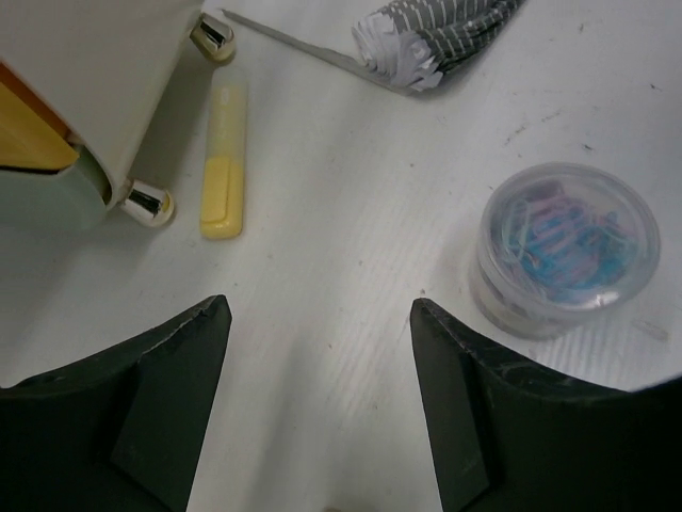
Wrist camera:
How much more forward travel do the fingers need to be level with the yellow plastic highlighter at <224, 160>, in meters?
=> approximately 0.113 m
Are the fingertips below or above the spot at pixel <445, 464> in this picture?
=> above
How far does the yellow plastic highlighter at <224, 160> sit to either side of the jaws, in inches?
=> left 2.3 in
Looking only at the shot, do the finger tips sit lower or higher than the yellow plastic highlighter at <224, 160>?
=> lower
